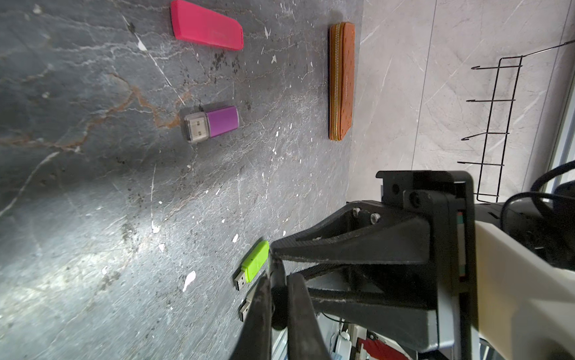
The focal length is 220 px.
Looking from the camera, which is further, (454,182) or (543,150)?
(543,150)

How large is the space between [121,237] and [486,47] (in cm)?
80.8

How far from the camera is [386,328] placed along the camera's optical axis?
116 millimetres

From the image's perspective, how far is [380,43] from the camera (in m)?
0.66

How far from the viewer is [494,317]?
0.11 m

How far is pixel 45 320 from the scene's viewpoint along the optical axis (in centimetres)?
9.2

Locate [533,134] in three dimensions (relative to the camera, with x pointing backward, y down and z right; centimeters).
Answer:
(-56.2, -10.5, 60.2)

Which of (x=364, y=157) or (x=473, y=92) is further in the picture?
(x=364, y=157)

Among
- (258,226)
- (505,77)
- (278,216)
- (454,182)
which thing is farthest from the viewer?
(505,77)

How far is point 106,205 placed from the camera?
105mm

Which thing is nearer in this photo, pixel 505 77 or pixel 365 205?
pixel 365 205

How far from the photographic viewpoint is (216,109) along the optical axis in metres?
0.15

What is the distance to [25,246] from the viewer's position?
82 millimetres

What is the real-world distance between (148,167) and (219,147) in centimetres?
5.6

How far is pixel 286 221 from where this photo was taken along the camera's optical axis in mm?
310

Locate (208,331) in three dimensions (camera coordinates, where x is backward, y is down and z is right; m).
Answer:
(-0.190, 0.116, -0.065)

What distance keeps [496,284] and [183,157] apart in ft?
0.56

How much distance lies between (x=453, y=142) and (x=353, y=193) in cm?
32.1

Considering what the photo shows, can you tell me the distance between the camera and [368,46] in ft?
2.20

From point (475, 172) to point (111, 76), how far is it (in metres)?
0.80

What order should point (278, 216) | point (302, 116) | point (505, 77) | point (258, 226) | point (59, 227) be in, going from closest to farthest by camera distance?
point (59, 227) < point (258, 226) < point (278, 216) < point (302, 116) < point (505, 77)

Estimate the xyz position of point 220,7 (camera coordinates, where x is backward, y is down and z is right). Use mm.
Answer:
(-147, -113, -47)

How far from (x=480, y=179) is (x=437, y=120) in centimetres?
18.8
